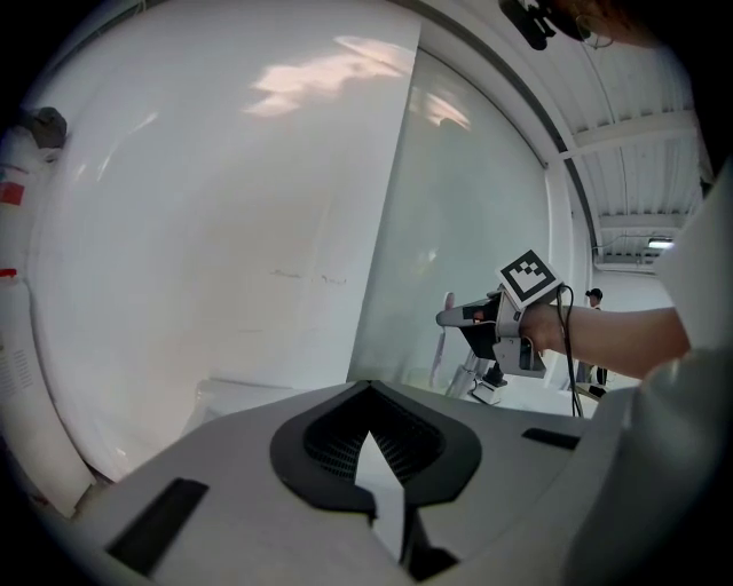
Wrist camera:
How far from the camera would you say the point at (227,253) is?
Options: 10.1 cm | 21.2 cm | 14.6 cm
21.2 cm
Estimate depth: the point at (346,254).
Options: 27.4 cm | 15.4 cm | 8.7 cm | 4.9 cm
27.4 cm
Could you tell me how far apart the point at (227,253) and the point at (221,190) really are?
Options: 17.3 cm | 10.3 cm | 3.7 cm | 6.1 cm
10.3 cm
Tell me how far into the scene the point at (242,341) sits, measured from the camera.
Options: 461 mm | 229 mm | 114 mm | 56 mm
229 mm
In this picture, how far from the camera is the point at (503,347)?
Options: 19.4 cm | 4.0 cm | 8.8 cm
19.4 cm
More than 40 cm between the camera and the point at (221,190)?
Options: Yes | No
No
